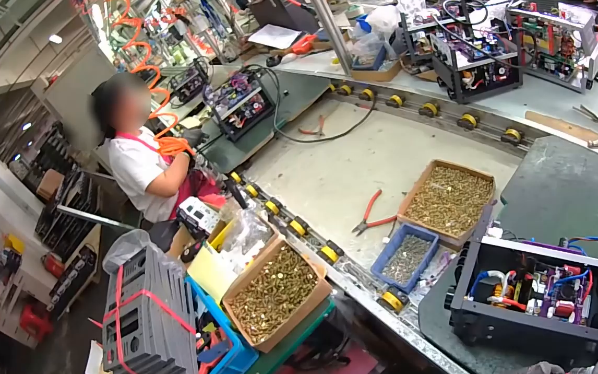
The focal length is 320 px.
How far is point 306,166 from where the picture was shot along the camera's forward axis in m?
1.115

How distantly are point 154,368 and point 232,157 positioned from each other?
88.9 cm

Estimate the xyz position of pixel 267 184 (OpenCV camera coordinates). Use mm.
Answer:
(-114, -9, 1157)

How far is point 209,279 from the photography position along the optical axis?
0.778 m

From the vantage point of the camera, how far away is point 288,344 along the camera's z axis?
2.040 feet

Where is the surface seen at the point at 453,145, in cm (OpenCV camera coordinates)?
(45.0, -13.4, 86.6)

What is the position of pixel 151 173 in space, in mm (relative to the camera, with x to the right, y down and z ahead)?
(-577, -63, 1153)

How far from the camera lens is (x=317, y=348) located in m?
0.843

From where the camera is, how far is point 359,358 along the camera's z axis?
894mm

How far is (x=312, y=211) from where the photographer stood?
95.8 cm

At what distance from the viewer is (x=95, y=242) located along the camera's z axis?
3.392 meters

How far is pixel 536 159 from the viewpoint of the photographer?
0.598m

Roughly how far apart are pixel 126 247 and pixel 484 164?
1009mm

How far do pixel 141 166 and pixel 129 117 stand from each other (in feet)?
0.908

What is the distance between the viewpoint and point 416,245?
0.697 meters
